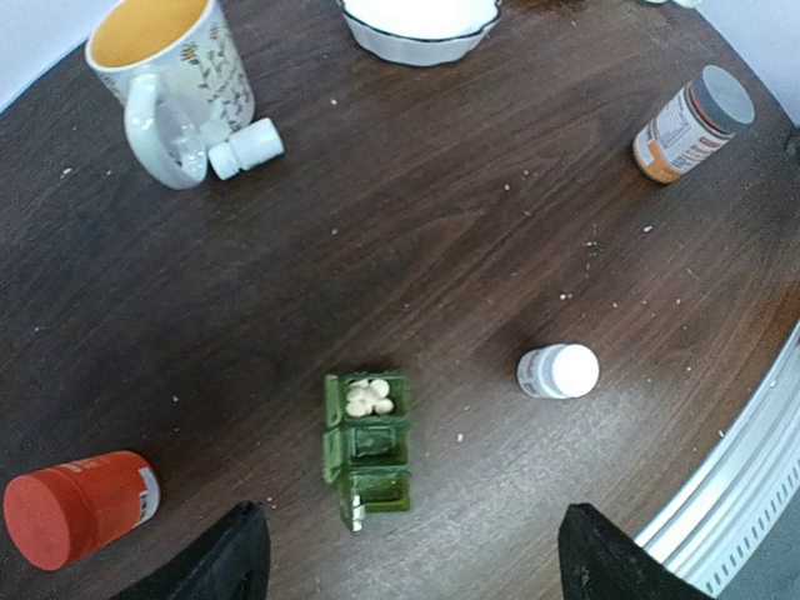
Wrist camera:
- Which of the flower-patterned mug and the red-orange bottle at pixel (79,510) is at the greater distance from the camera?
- the flower-patterned mug
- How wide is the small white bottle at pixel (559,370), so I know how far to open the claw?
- 0.031m
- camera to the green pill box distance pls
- 0.258m
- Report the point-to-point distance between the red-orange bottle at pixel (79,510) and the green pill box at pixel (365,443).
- 0.177m
